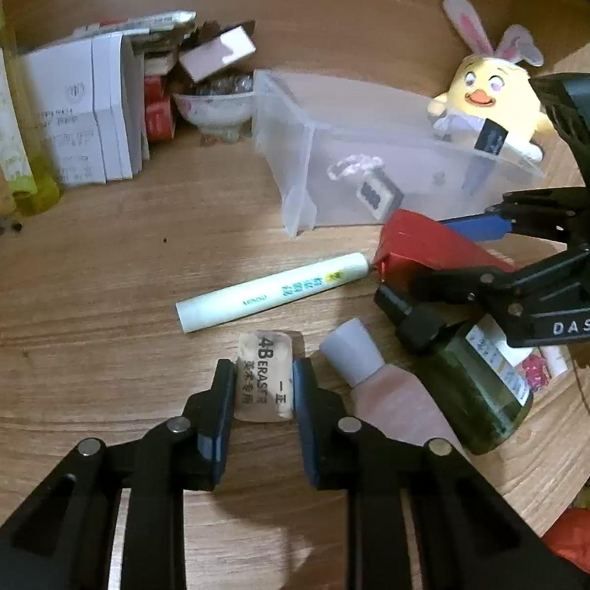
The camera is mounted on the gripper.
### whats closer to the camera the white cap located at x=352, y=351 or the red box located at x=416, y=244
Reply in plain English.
Of the white cap located at x=352, y=351 and the red box located at x=416, y=244, the one in front from the camera's view is the white cap.

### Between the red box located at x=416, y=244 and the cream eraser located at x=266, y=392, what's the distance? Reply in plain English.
The real-world distance between the red box located at x=416, y=244 and the cream eraser located at x=266, y=392 is approximately 119 mm.

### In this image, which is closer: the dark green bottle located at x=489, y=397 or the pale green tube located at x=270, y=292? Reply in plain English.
When the dark green bottle located at x=489, y=397 and the pale green tube located at x=270, y=292 are compared by distance to the camera, the closer is the dark green bottle.

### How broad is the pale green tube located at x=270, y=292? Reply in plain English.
The estimated width of the pale green tube located at x=270, y=292 is 16 mm.

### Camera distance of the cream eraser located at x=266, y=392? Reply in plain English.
Seen from the camera, the cream eraser located at x=266, y=392 lies at a depth of 117 mm.

